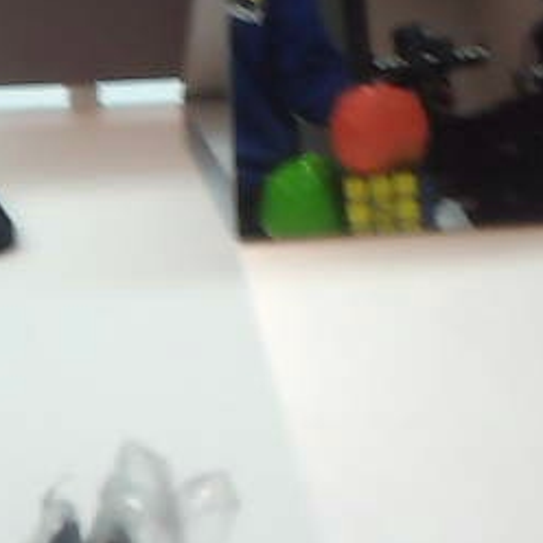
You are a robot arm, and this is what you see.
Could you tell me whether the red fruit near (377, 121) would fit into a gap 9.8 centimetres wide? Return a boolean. true
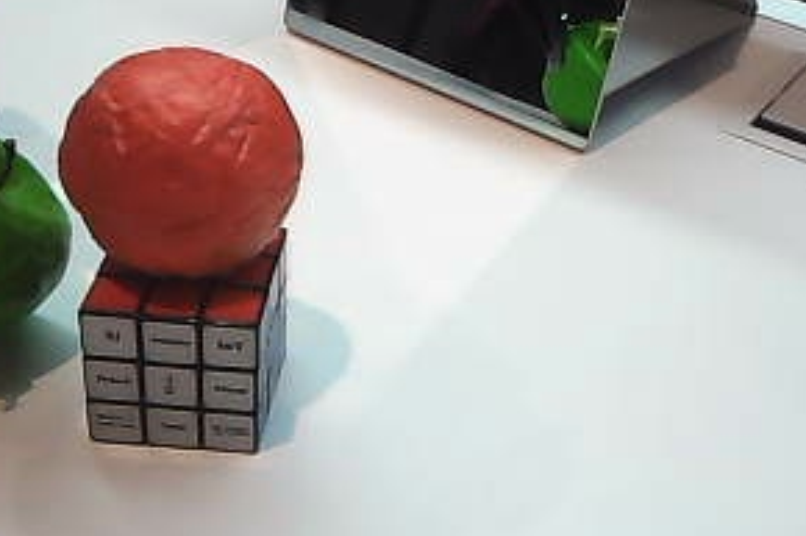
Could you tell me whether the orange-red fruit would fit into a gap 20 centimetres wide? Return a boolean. true
